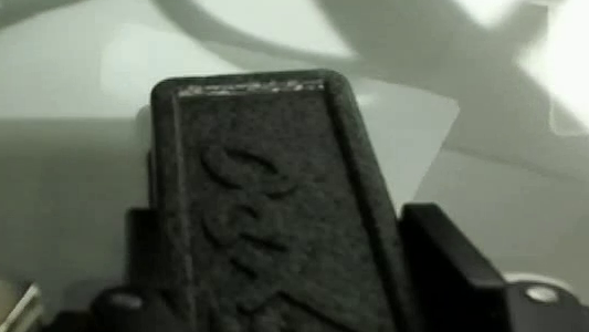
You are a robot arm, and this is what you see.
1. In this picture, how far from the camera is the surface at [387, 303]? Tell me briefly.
The z-distance from the camera to the surface at [387, 303] is 14.9 centimetres.
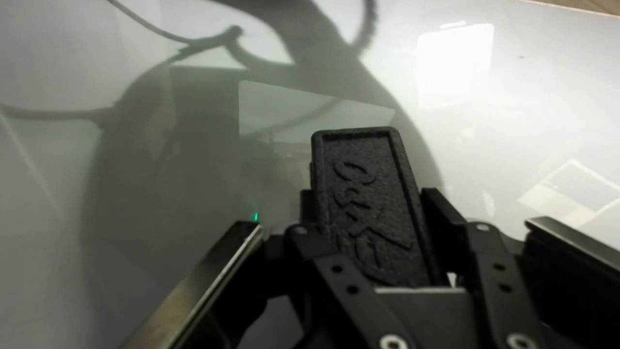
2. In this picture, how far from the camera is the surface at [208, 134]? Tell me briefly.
The z-distance from the camera to the surface at [208, 134] is 29.6 centimetres.
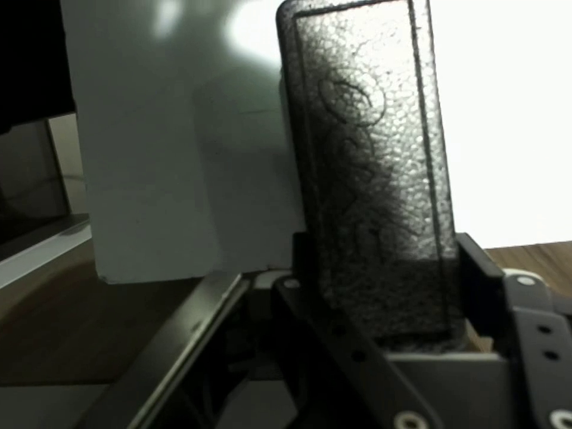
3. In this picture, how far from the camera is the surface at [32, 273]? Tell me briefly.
The z-distance from the camera to the surface at [32, 273] is 82.1 centimetres.
